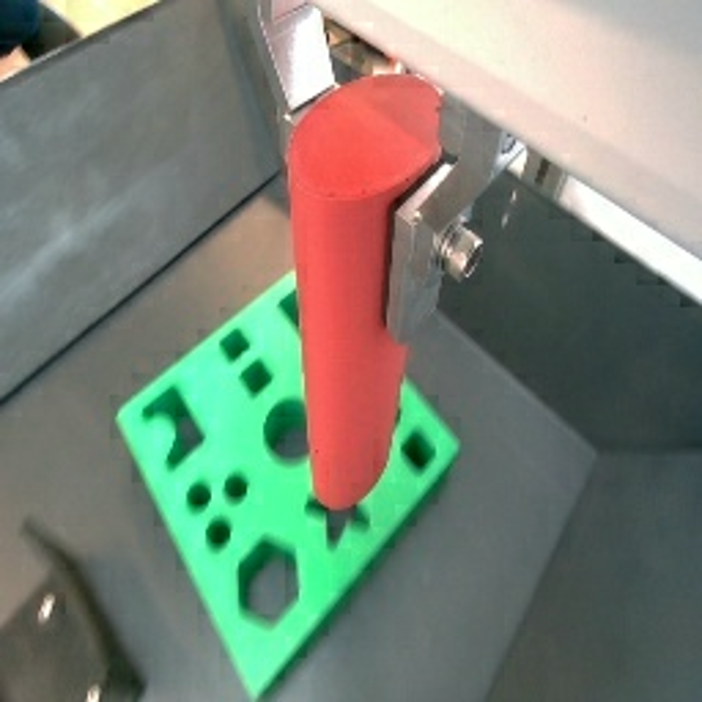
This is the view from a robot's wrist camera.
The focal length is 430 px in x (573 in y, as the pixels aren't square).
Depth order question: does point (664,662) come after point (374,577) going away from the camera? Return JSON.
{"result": false}
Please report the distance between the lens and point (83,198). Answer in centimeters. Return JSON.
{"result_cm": 49.5}
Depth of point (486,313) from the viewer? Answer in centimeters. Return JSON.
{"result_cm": 48.2}
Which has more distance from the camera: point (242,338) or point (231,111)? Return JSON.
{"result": "point (231,111)"}
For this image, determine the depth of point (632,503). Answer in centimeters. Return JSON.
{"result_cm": 38.3}
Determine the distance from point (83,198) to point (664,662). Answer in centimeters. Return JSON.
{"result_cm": 63.4}
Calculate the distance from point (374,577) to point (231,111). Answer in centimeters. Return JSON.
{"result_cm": 48.5}
